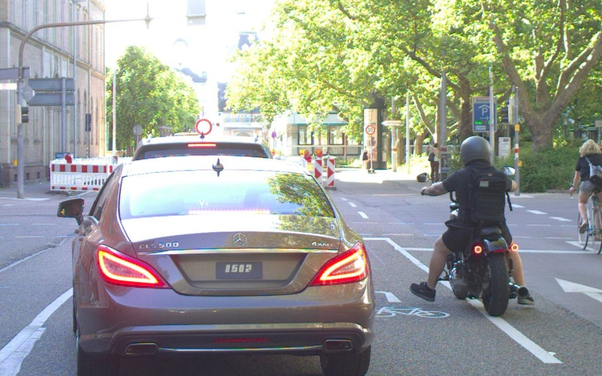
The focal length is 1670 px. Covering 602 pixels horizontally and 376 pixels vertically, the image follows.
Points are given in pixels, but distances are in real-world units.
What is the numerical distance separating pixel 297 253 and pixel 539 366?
2.75 meters

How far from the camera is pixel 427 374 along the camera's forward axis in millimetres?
11224

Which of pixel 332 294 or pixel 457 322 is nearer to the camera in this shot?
pixel 332 294

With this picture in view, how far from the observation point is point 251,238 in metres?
9.68

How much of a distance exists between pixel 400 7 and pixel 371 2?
6.60 m

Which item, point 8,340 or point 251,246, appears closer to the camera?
point 251,246

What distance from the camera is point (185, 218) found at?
9.98 meters

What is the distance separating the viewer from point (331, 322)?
31.7 ft

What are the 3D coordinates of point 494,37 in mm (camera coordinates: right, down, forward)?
(6813, -5277, 58971)

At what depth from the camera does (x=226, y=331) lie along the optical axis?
9.59 metres

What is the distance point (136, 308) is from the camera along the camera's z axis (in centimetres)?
966

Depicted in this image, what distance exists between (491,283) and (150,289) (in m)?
5.48

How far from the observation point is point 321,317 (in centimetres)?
965

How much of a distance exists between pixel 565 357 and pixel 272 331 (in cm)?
339

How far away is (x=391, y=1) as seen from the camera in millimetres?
70589

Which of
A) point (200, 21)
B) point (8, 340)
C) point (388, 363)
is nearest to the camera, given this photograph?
point (388, 363)

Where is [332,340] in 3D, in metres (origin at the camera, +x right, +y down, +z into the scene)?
(0.18, 0.88, 9.70)

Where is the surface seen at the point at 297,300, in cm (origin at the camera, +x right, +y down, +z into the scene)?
(-2, 65, 973)

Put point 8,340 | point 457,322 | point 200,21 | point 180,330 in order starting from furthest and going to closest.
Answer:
point 200,21, point 457,322, point 8,340, point 180,330

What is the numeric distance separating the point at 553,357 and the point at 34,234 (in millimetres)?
17657

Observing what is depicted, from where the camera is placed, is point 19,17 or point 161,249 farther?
point 19,17

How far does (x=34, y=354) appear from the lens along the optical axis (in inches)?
483

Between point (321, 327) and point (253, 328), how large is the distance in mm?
401
